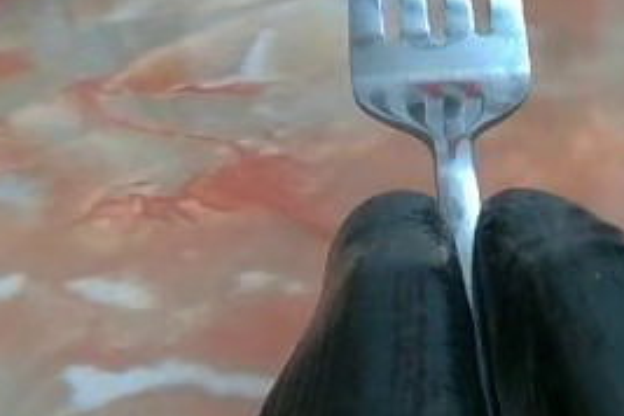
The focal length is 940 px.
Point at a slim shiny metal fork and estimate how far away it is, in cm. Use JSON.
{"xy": [454, 85], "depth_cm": 11.9}
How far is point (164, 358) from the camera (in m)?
0.19
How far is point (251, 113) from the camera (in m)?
0.28
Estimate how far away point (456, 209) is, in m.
0.11
